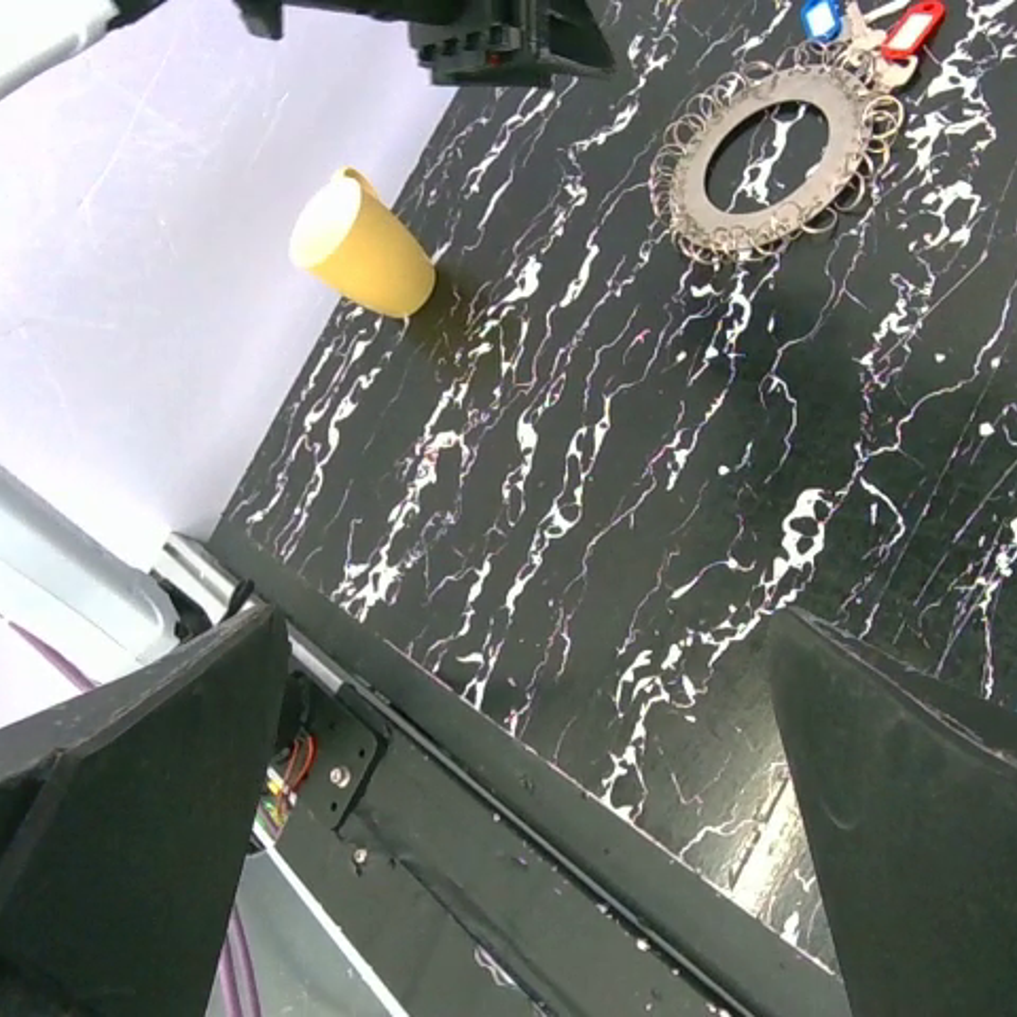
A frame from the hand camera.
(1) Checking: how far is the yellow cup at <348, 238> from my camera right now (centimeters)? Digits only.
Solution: 63.5
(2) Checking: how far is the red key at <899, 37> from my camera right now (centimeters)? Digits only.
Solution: 50.5
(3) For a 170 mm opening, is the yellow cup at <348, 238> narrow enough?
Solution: Yes
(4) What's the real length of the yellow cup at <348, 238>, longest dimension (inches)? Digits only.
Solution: 4.8
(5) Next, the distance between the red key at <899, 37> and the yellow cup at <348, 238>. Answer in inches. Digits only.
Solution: 15.7
